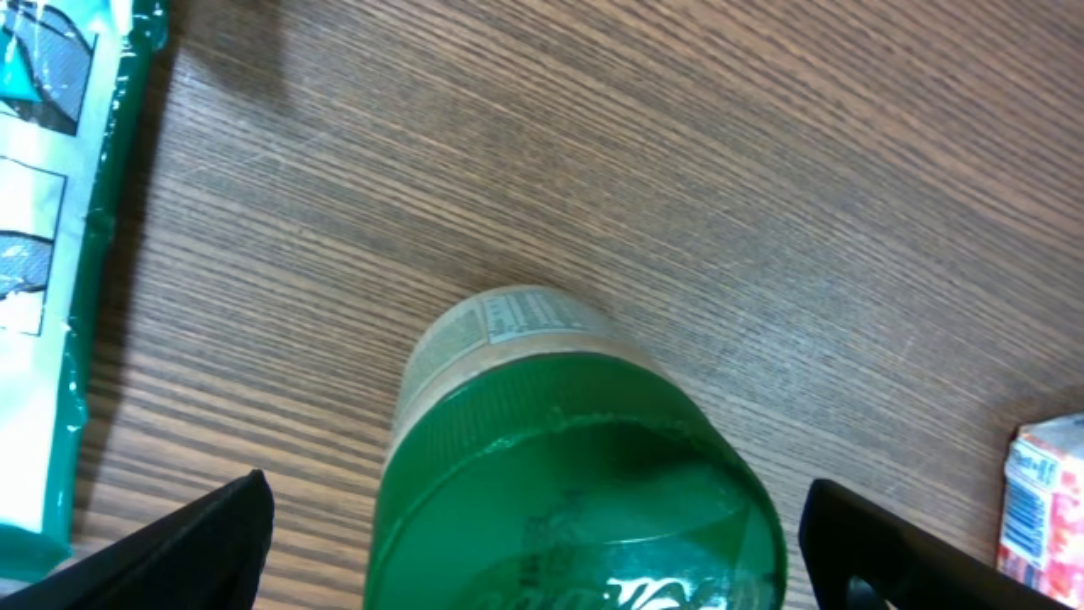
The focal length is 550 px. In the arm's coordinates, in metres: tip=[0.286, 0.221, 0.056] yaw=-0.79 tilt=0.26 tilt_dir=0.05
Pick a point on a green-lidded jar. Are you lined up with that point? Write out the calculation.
Green-lidded jar: pixel (573, 500)
Where the gripper would land: (535, 505)
Error right in the image: about 0.003 m
Error up in the image: about 0.011 m
Image right, in the arm's axes = (cos(yaw), sin(yaw)) = (cos(-0.79), sin(-0.79)) = (0.704, -0.710)
Image up, in the arm's axes = (-sin(yaw), cos(yaw)) = (0.710, 0.704)
Move = error right * image right + error up * image up = 0.003 * (0.704, -0.710) + 0.011 * (0.710, 0.704) = (0.010, 0.006) m
New position = tip + move = (0.286, 0.221) + (0.010, 0.006) = (0.296, 0.227) m
Length of the move = sqrt(0.010^2 + 0.006^2) = 0.012 m
Lined up (within 0.02 m)? 0.012 < 0.02, so yes
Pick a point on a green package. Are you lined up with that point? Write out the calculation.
Green package: pixel (80, 44)
Where the gripper would land: (535, 505)
Error right in the image: about -0.089 m
Error up in the image: about 0.081 m
Image right, in the arm's axes = (cos(yaw), sin(yaw)) = (cos(-0.79), sin(-0.79)) = (0.704, -0.710)
Image up, in the arm's axes = (-sin(yaw), cos(yaw)) = (0.710, 0.704)
Move = error right * image right + error up * image up = -0.089 * (0.704, -0.710) + 0.081 * (0.710, 0.704) = (-0.005, 0.120) m
New position = tip + move = (0.286, 0.221) + (-0.005, 0.120) = (0.281, 0.341) m
Length of the move = sqrt((-0.005)^2 + 0.120^2) = 0.120 m
Lined up (within 0.02 m)? 0.120 >= 0.02, so no
